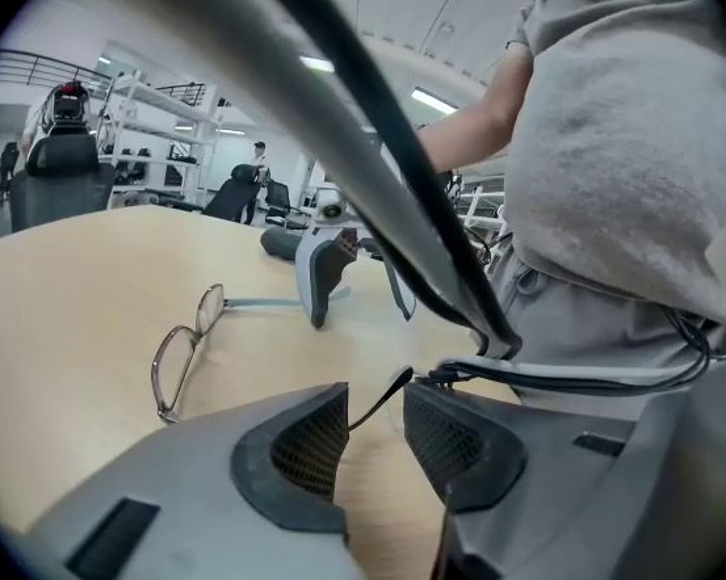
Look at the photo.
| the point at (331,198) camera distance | 0.193m. |
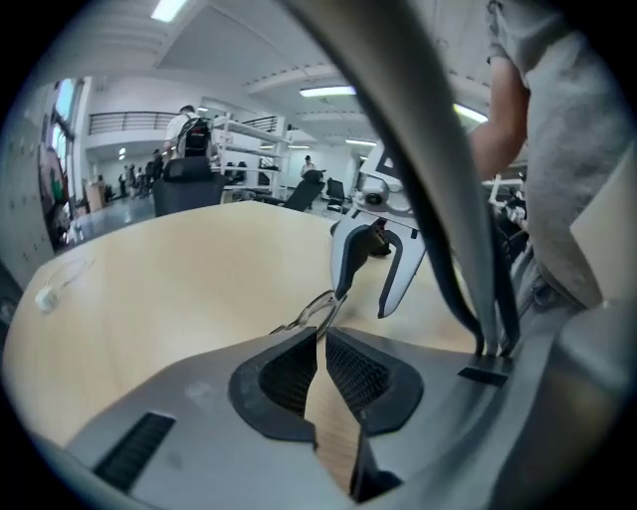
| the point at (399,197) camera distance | 0.151m. |
